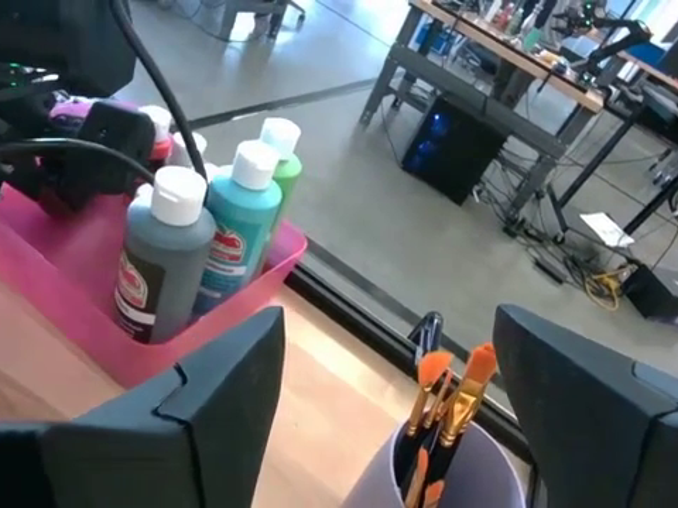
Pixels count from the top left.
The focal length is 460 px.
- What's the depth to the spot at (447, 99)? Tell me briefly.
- The spot at (447, 99) sits about 2.50 m away.
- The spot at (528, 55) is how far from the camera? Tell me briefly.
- About 2.46 m from the camera.
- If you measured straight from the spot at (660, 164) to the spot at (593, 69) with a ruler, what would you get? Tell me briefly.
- Looks like 3.07 m.
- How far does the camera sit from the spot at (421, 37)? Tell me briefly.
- Maybe 3.00 m.
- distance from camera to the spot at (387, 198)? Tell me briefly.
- The spot at (387, 198) sits about 2.49 m away.
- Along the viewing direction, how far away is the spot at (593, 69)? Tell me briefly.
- That's 2.63 m.
